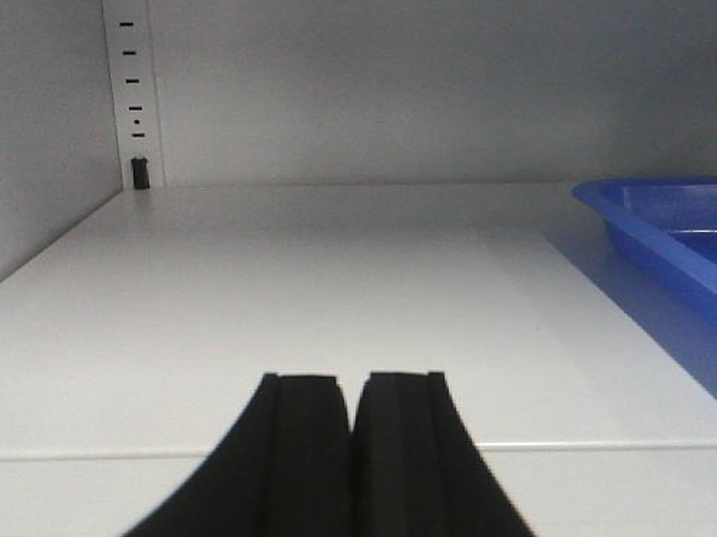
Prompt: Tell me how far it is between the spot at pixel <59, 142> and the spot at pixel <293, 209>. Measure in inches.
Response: Approx. 5.9 inches

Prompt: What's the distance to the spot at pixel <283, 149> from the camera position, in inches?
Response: Approx. 21.1 inches

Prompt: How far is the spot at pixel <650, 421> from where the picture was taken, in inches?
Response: Approx. 8.8 inches

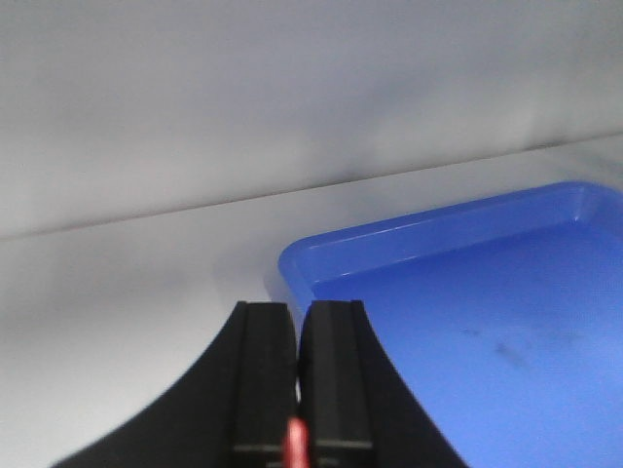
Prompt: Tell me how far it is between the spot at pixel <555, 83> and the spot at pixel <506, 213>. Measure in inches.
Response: Approx. 9.9 inches

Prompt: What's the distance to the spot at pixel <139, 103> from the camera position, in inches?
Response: Approx. 17.2 inches

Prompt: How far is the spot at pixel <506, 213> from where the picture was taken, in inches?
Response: Approx. 16.9 inches

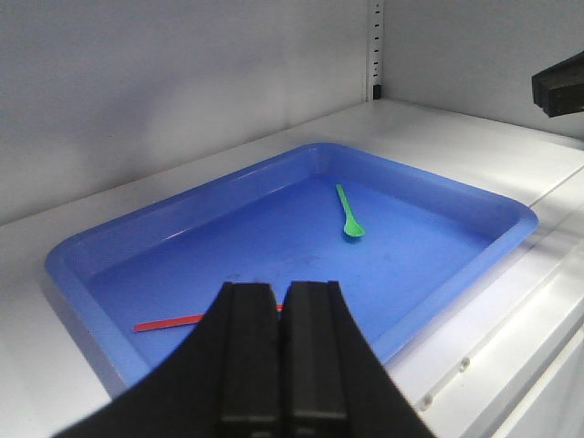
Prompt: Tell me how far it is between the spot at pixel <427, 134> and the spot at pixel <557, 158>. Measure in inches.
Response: Approx. 6.3 inches

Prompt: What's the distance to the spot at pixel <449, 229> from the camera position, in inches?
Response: Approx. 15.9 inches

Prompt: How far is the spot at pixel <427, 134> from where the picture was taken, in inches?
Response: Approx. 24.6 inches

